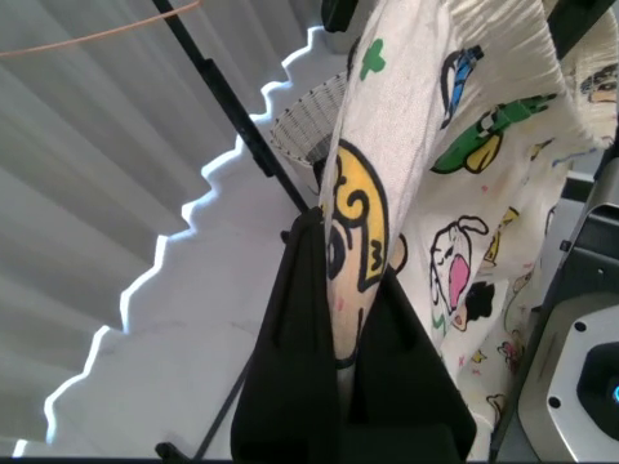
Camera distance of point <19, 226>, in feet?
Point <19, 226> sits 3.3 feet from the camera.
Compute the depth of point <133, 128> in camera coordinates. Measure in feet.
Looking through the camera, point <133, 128> is about 4.0 feet away.
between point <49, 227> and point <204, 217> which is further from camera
Depth comparison of point <49, 227> and point <204, 217>: the farther is point <204, 217>.
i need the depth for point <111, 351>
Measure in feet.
Relative to the camera, point <111, 351> sits at a depth of 4.4 feet.
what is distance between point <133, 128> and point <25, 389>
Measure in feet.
The real-world distance between point <133, 128> and point <25, 389> is approximately 2.7 feet.
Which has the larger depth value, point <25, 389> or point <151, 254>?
Depth comparison of point <25, 389> and point <151, 254>: the farther is point <151, 254>.
